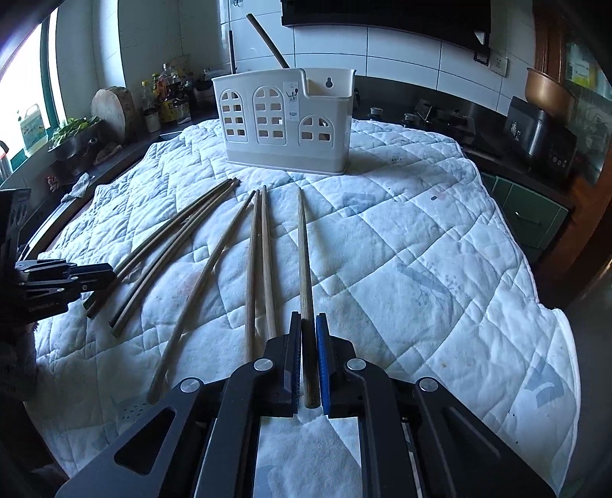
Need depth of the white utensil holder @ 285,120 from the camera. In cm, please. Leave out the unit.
25.6

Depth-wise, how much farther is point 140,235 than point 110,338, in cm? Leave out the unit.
8.6

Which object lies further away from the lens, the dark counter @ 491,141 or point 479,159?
dark counter @ 491,141

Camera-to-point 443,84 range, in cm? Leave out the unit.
68.6

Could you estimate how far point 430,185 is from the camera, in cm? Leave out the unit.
28.3

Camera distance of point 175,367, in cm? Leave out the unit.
13.2

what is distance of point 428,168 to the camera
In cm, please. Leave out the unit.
31.8

